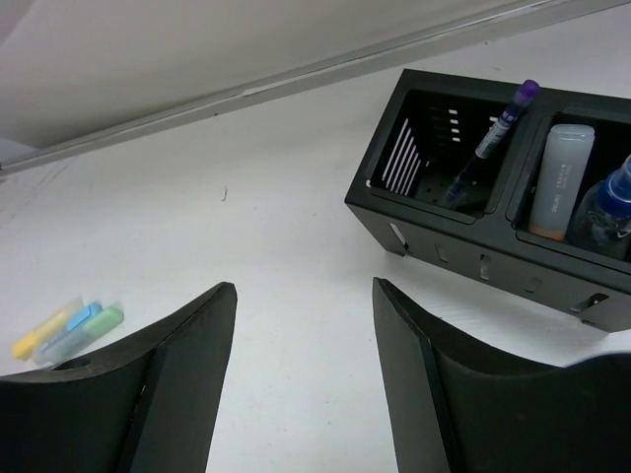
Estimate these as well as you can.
**How far must I translate sideways so my jaws align with the box at [463, 251]? Tell me briefly.**
3.9 inches right, roughly.

